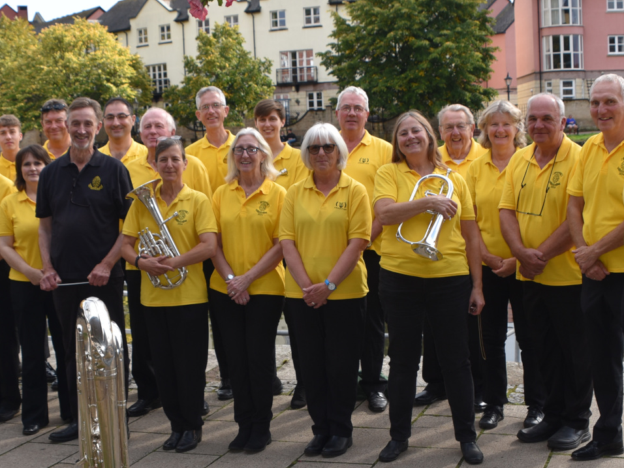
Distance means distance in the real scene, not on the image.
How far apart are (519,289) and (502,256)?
0.86ft

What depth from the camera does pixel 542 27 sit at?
57773mm

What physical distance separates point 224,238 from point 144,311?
0.84 metres

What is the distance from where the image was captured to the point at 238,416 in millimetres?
5630

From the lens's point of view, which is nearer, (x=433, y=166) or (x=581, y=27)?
(x=433, y=166)

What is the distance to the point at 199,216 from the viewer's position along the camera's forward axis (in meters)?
5.59

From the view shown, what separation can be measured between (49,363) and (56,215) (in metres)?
2.86

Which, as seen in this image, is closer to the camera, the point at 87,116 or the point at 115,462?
the point at 115,462

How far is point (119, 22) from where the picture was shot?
221 ft

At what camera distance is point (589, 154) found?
5.03m

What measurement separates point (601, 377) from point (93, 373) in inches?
121

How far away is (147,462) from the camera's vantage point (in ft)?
17.6

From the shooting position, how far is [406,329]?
16.9ft

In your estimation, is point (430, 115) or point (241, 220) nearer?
point (241, 220)

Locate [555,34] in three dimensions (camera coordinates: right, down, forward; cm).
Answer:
(1649, -1354, 5736)

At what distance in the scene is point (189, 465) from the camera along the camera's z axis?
5.28 metres

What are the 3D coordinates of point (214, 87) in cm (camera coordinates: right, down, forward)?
(-81, -121, 695)

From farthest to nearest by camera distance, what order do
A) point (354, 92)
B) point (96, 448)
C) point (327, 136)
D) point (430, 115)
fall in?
1. point (430, 115)
2. point (354, 92)
3. point (327, 136)
4. point (96, 448)

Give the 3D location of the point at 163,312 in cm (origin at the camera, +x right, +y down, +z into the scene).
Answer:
(-100, 53, 559)

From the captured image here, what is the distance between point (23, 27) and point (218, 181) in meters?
57.4

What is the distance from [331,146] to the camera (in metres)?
5.29

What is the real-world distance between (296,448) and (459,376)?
121 centimetres

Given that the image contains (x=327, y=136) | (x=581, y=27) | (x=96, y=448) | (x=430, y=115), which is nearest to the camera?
(x=96, y=448)
